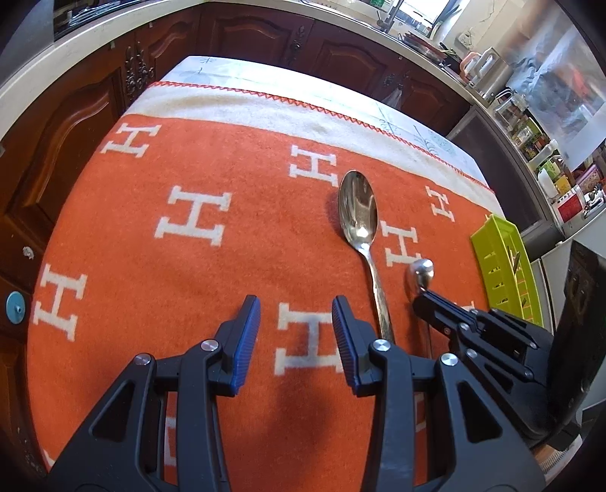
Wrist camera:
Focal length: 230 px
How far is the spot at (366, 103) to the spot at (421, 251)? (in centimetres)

Approximately 27.7 cm.

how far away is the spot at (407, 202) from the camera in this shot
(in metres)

0.230 m, roughly.

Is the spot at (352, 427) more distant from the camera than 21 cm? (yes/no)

No

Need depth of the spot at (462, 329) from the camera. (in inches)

Around 4.6 in.

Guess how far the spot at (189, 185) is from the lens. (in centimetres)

Close to 15.8 cm.

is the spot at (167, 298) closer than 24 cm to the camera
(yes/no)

Yes

